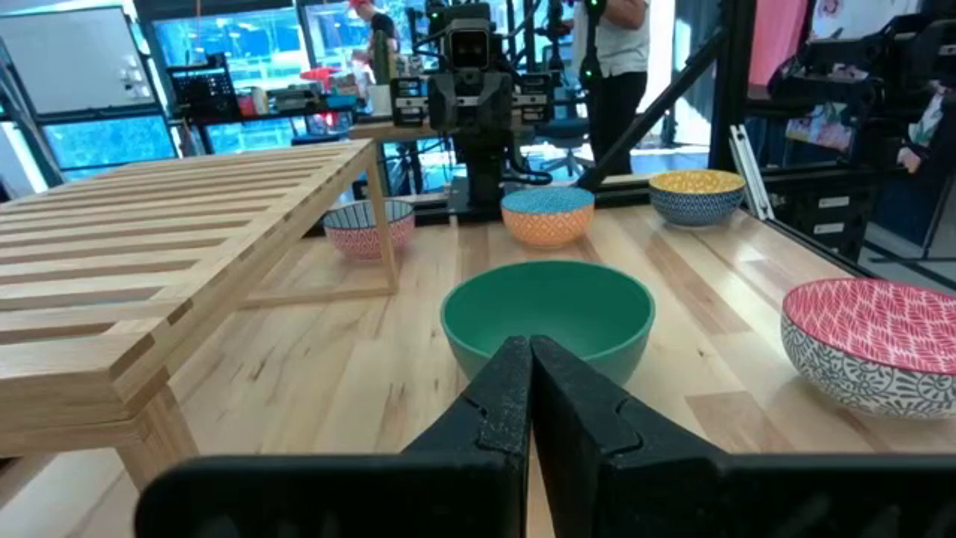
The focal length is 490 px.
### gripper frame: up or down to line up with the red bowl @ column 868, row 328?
down

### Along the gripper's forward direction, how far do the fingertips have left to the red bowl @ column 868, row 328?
approximately 0.220 meters

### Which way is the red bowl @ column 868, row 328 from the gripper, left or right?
right

